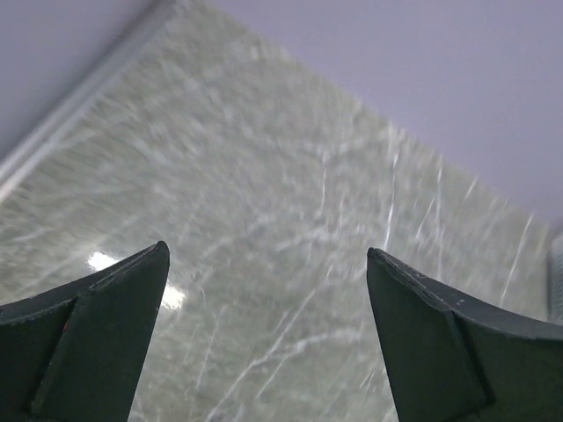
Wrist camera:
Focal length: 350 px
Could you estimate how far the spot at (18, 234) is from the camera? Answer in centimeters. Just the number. 37.5
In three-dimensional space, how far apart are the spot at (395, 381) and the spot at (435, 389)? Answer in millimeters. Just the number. 32
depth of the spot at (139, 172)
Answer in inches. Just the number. 17.5
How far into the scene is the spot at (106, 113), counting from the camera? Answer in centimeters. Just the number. 45.7
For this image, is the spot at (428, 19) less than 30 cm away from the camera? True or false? False.
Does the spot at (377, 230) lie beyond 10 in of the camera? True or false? True.
